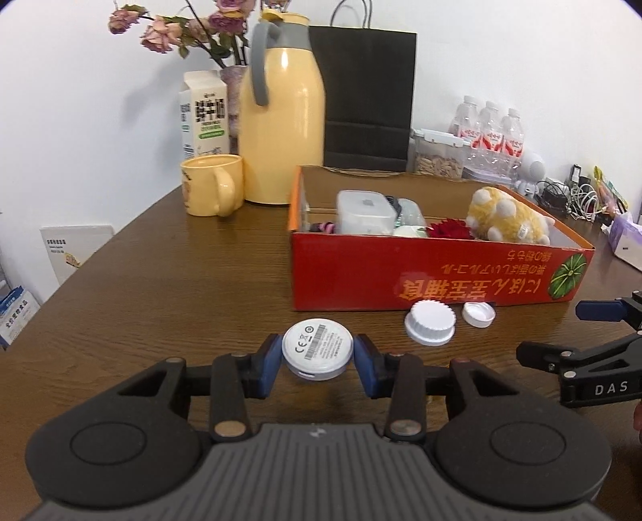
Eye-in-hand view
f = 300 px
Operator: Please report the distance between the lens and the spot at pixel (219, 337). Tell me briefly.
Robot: I'd estimate 22 cm.
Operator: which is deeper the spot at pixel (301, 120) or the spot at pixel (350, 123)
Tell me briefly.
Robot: The more distant is the spot at pixel (350, 123).
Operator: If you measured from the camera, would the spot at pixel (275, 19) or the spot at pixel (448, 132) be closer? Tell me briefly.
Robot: Should be the spot at pixel (275, 19).
